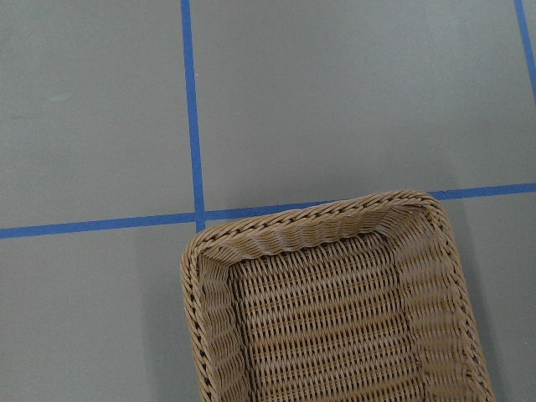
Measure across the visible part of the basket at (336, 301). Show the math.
True span ≈ 24.3 cm
Opposite edges: (193, 340), (467, 291)
Span in the image = √((467 − 193)² + (340 − 291)²) = 278 px
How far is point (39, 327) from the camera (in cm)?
39.2
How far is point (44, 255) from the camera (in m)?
0.405
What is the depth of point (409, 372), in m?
0.385
